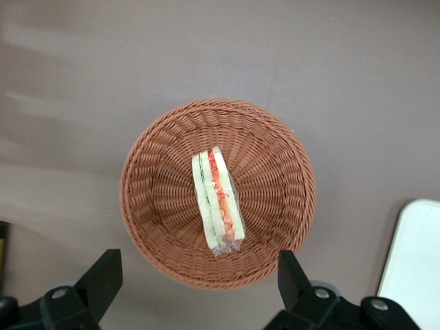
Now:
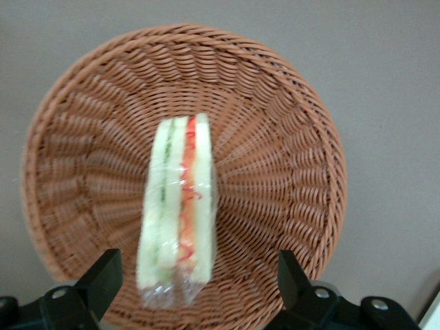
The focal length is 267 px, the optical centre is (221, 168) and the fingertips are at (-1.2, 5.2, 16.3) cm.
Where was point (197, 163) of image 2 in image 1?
[221, 177]
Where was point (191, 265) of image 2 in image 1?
[233, 231]
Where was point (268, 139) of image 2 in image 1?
[259, 150]
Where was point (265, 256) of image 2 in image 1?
[277, 223]
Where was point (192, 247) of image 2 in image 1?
[231, 222]
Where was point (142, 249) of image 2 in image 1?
[206, 229]
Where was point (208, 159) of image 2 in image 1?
[226, 173]
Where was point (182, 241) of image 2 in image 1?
[225, 220]
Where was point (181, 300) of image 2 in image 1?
[233, 248]
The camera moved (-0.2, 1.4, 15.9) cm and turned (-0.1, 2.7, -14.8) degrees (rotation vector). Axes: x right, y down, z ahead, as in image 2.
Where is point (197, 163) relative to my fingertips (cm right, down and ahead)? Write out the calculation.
In image 1: (221, 177)
Lens distortion: small
With the camera's turn undone = (221, 177) rotated by (0.1, -2.7, 14.8) degrees = (206, 175)
Parallax in y = 175 − 163 = 12 px
Pixels from centre = 175 − 168 = 7 px
Depth = (focal length × move down − pixels from centre × move ahead) ÷ parallax = (267 × 1.4 − 7 × 15.9) ÷ 12 = (373.8 − 111.3) ÷ 12 = 262.5 ÷ 12 = 21.9 cm
Right of the camera = (x − centre x) × depth ÷ focal length = (197 − 221) × 21.9 ÷ 267 = -2.0 cm
Down from the camera = (y − centre y) × depth ÷ focal length = (163 − 168) × 21.9 ÷ 267 = -0.4 cm
Offset = (right, down, depth) − fingertips = (-2.0, -0.4, 21.9) − (-1.2, 5.2, 16.3) = (-0.8, -5.6, 5.6) cm
If I closed now, would that point be between the fingertips? no
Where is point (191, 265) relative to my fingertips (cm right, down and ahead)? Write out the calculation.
In image 1: (233, 231)
Lens distortion: small
With the camera's turn undone = (233, 231) rotated by (0.1, -2.7, 14.8) degrees = (204, 230)
Parallax in y = 230 − 265 = -35 px
Pixels from centre = 230 − 168 = 62 px
Depth = (focal length × move down − pixels from centre × move ahead) ÷ parallax = (267 × 1.4 − 62 × 15.9) ÷ (-35) = (373.8 − 985.8) ÷ (-35) = -612 ÷ (-35) = 17.5 cm
Right of the camera = (x − centre x) × depth ÷ focal length = (191 − 221) × 17.5 ÷ 267 = -2.0 cm
Down from the camera = (y − centre y) × depth ÷ focal length = (265 − 168) × 17.5 ÷ 267 = 6.4 cm
Offset = (right, down, depth) − fingertips = (-2.0, 6.4, 17.5) − (-1.2, 5.2, 16.3) = (-0.8, 1.2, 1.2) cm
If I closed now, would that point be between the fingertips? maybe
